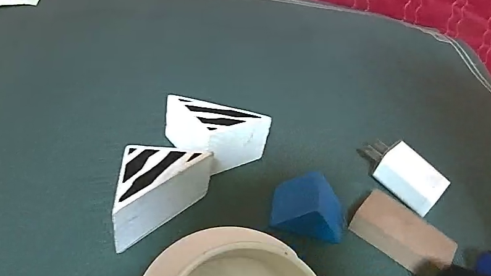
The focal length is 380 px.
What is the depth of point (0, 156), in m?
0.196
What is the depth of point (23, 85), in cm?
24.9
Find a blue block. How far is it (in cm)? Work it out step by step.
Position in the image: (304, 202)
Edges: (273, 194), (343, 212)
Span in the image = sqrt((343 - 273)^2 + (212 - 194)^2) = 72 px
Real span ≈ 3.8 cm
Depth = focal length * real span / span in the image = 380 * 3.8 / 72 = 20.1 cm
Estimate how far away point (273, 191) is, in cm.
20.7
